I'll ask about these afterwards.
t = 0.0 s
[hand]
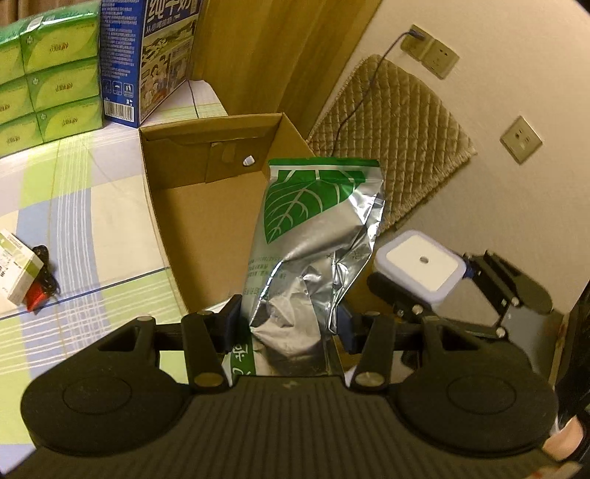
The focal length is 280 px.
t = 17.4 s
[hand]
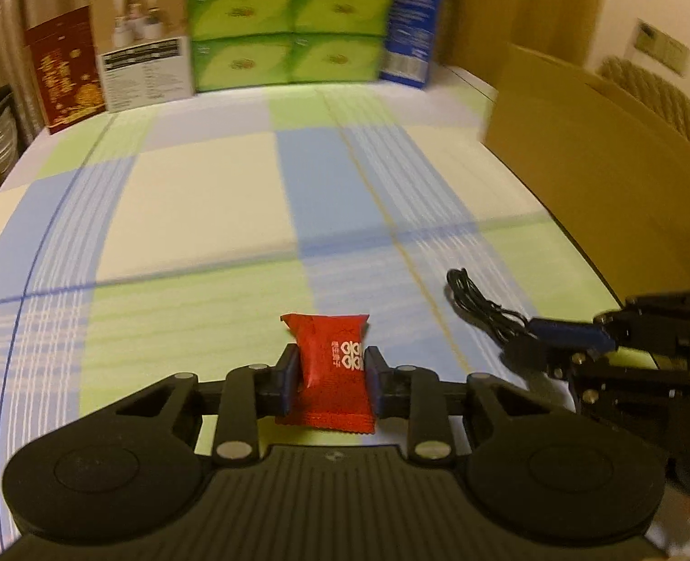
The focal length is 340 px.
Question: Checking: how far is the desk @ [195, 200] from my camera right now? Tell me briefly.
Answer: Roughly 9.2 inches.

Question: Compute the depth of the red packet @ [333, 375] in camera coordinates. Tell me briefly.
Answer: Somewhere near 5.2 inches.

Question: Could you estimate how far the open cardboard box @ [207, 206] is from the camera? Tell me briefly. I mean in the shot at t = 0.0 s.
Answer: About 15.3 inches.

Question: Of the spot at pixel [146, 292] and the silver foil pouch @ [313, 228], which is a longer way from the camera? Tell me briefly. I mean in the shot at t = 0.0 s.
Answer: The spot at pixel [146, 292], by depth.

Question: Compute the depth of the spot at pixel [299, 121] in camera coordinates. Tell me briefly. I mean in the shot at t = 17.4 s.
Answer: Looks like 12.8 inches.

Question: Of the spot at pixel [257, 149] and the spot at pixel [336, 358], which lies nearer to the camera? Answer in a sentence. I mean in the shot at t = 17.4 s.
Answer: The spot at pixel [336, 358] is nearer.

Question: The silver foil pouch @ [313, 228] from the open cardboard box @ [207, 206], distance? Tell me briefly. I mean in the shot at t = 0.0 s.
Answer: Approximately 11.9 inches.

